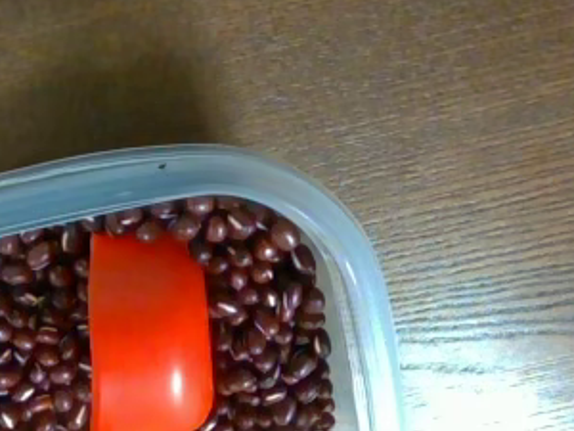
camera-to-spot at column 481, row 142 distance ... 0.216 m
sensor-to-spot at column 502, row 50 distance ... 0.212 m
the spot at column 458, row 272 z-depth ... 0.224 m
the spot at column 364, row 372-the spot at column 492, row 324 closer to camera ... the spot at column 364, row 372
